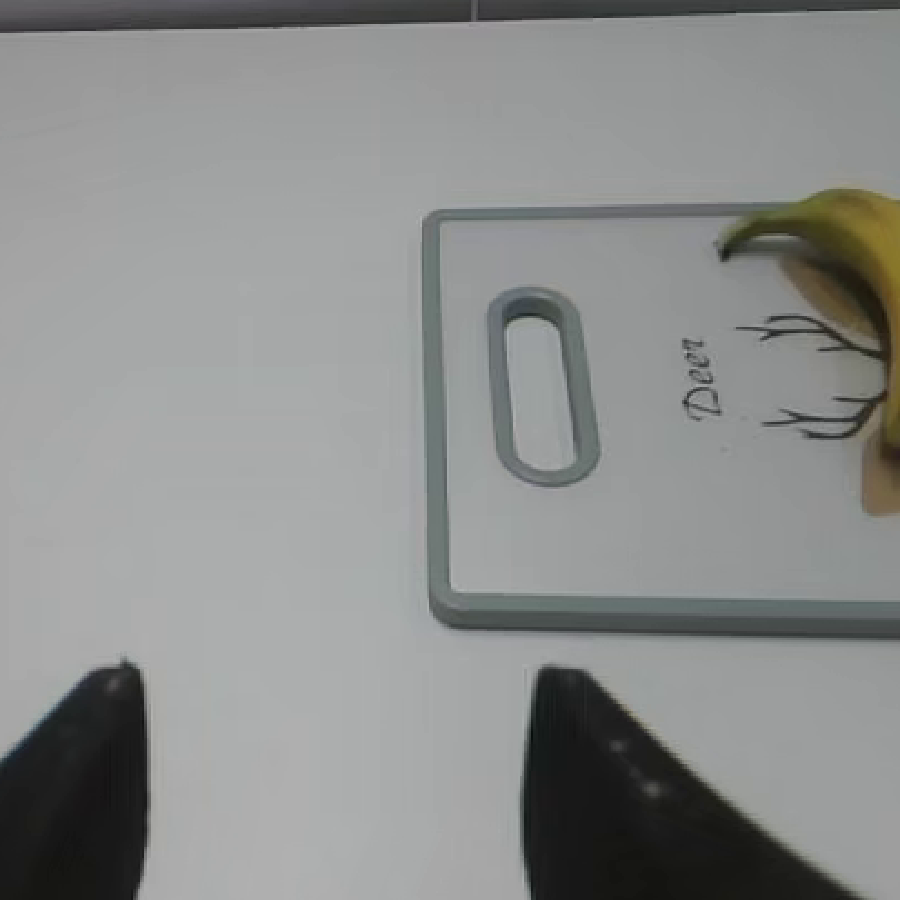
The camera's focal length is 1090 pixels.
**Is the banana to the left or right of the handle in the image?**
Right.

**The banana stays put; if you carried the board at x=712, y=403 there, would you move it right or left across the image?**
Right.

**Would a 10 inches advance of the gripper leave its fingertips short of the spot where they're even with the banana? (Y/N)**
Y.

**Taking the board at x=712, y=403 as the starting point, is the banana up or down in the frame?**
Up.

